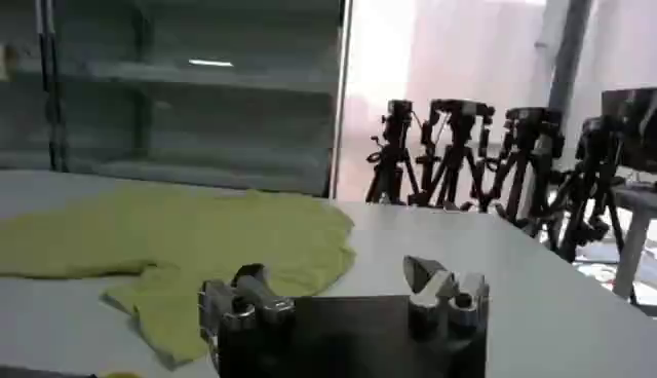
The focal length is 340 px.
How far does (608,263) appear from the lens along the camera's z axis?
5.886 feet

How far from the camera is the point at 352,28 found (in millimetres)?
1615

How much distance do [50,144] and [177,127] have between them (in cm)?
51.4

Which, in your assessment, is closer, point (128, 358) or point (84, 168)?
point (128, 358)

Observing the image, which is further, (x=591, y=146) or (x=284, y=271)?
(x=591, y=146)

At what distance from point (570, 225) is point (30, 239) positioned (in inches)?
62.54

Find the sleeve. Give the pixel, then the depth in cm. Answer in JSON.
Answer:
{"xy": [186, 299], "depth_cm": 33.4}

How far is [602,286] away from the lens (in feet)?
1.480

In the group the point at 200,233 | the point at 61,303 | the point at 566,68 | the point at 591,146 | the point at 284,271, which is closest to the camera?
the point at 61,303

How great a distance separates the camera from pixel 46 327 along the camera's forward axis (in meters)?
0.282

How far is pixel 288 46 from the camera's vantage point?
4.986 ft

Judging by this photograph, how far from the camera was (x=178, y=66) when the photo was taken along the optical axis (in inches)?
46.65

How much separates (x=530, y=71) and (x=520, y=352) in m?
1.768

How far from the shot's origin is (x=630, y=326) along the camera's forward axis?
364 mm

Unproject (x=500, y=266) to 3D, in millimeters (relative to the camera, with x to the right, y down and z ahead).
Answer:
(242, 102, 487)

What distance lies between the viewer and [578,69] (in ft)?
5.386

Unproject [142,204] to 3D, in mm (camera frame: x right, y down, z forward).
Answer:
(-345, 17, 614)

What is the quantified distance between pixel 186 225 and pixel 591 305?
558 millimetres
